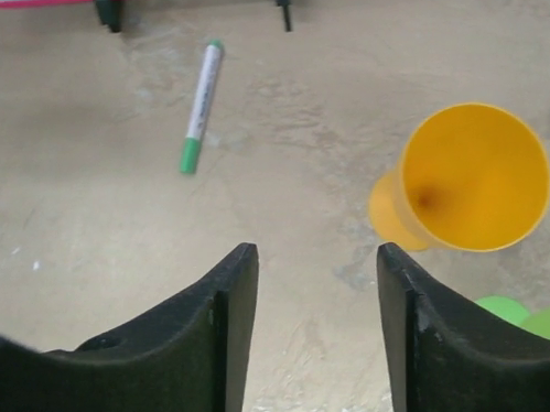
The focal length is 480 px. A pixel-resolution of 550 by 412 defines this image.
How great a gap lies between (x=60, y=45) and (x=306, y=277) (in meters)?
0.306

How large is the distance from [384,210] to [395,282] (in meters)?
0.309

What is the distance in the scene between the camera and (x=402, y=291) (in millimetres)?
100

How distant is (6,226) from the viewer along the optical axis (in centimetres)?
43.4

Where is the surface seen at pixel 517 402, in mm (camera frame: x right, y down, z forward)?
(25, 20, 47)

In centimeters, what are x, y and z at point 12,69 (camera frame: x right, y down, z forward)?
(-23.4, -12.2, 45.1)

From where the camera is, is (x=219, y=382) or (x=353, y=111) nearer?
(x=219, y=382)

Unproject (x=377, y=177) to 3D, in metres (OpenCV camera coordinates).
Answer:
(0.092, -0.025, 0.420)

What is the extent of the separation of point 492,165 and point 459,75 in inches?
7.48

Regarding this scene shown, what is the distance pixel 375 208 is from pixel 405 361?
32.5cm

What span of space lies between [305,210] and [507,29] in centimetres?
25.7

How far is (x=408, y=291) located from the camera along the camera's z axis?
0.098 metres

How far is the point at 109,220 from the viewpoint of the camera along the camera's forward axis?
0.429m

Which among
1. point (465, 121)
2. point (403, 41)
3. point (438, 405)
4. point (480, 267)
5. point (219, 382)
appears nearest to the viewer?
point (438, 405)

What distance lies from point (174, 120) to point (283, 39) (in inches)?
4.89

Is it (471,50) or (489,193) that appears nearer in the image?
(489,193)

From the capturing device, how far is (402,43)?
1.422 feet

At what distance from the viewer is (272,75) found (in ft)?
1.433

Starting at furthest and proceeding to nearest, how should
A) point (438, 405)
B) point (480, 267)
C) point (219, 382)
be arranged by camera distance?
1. point (480, 267)
2. point (219, 382)
3. point (438, 405)

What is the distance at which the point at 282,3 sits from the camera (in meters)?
0.412

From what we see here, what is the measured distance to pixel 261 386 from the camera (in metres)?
0.403

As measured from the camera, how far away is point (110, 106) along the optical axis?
44.2cm
